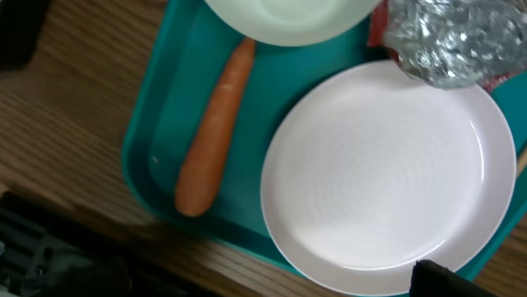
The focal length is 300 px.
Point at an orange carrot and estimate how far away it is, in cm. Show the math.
Pixel: (203, 165)
Opposite edges: (188, 215), (241, 42)
Size in pixels = √((241 − 188)² + (215 − 42)²) = 181 px
True size ≈ 12.8 cm
Distance from the camera = focal length × true size / size in pixels = 300 × 12.8 / 181 = 21.2 cm
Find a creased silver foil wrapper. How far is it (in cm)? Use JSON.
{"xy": [465, 41], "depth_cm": 16.8}
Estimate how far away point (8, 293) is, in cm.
25.0
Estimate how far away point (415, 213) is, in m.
0.24
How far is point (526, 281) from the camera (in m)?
0.27
